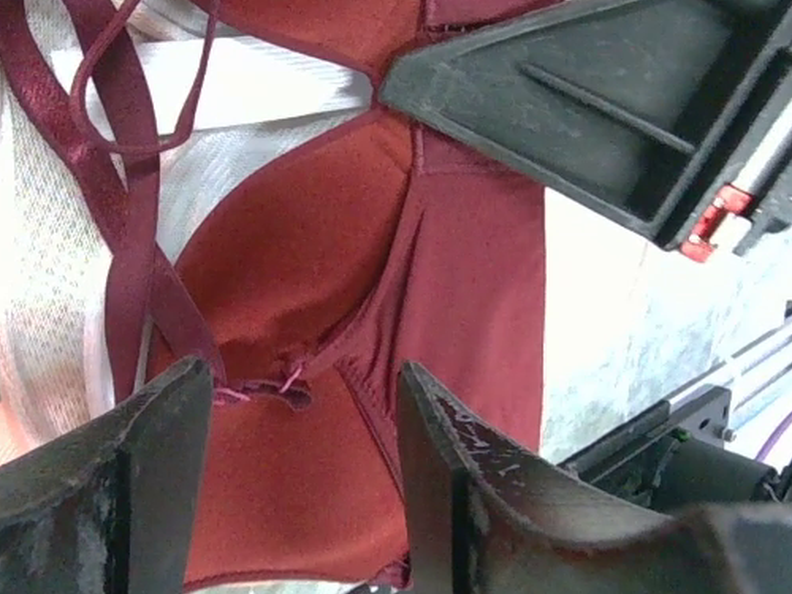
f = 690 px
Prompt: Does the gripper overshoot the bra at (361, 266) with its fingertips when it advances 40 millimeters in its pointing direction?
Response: Nope.

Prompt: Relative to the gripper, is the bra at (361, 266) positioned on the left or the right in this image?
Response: Right.

